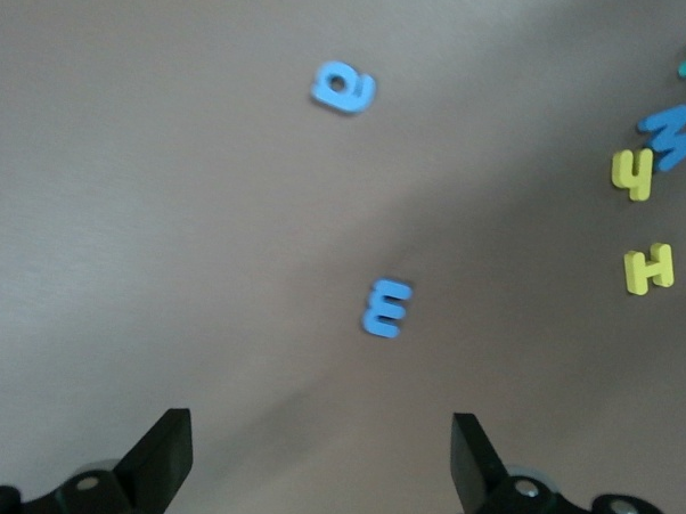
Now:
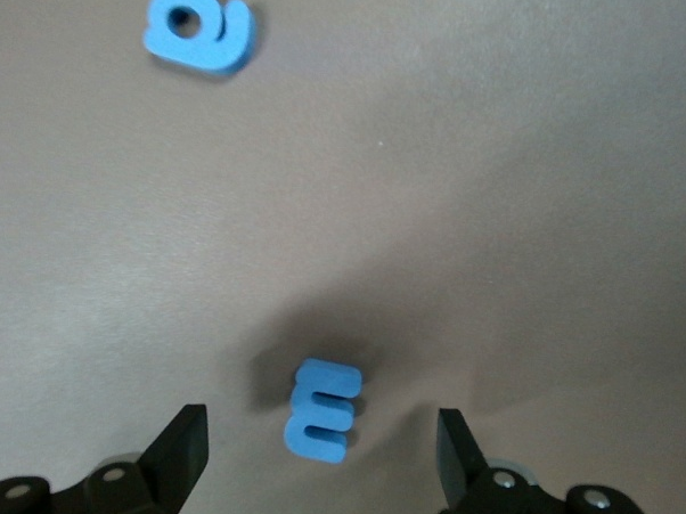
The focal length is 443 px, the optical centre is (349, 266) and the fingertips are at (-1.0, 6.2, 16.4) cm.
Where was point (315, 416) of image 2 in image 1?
[382, 309]
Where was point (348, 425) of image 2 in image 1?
[402, 315]
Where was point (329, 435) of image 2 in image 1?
[390, 321]
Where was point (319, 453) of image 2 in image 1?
[383, 331]
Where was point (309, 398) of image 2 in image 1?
[380, 299]
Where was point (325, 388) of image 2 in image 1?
[390, 293]
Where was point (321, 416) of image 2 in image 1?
[386, 310]
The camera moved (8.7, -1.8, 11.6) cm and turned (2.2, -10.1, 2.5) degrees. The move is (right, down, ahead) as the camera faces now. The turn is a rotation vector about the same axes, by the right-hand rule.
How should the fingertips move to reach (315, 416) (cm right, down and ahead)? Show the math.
Same point in image 1: (382, 309)
Lens distortion: small
With the camera's turn undone = (382, 309) rotated by (-2.2, 10.1, -2.5) degrees = (465, 325)
Disparity in x = 465 - 315 = 150 px
Pixels from centre = 465 - 349 = 116 px
Depth = (focal length * move right - pixels from centre * move ahead) / disparity = (443 * 8.7 - 116 * 11.6) / 150 = (3854.1 - 1345.6) / 150 = 2508.5 / 150 = 16.7 cm
Right of the camera = (x - centre x) * depth / focal length = (315 - 349) * 16.7 / 443 = -1.3 cm
Down from the camera = (y - centre y) * depth / focal length = (416 - 266) * 16.7 / 443 = 5.7 cm
Offset = (right, down, depth) - fingertips = (-1.3, 5.7, 16.7) - (-1.0, 6.2, 16.4) = (-0.3, -0.5, 0.3) cm
Is that point where the fingertips would close? yes
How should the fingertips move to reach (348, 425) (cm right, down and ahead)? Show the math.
Same point in image 1: (402, 315)
Lens distortion: small
With the camera's turn undone = (402, 315) rotated by (-2.2, 10.1, -2.5) degrees = (487, 330)
Disparity in x = 487 - 348 = 139 px
Pixels from centre = 487 - 349 = 138 px
Depth = (focal length * move right - pixels from centre * move ahead) / disparity = (443 * 8.7 - 138 * 11.6) / 139 = (3854.1 - 1600.8) / 139 = 2253.3 / 139 = 16.2 cm
Right of the camera = (x - centre x) * depth / focal length = (348 - 349) * 16.2 / 443 = 0.0 cm
Down from the camera = (y - centre y) * depth / focal length = (425 - 266) * 16.2 / 443 = 5.8 cm
Offset = (right, down, depth) - fingertips = (0.0, 5.8, 16.2) - (-1.0, 6.2, 16.4) = (1.0, -0.4, -0.2) cm
Is that point where the fingertips would close? yes
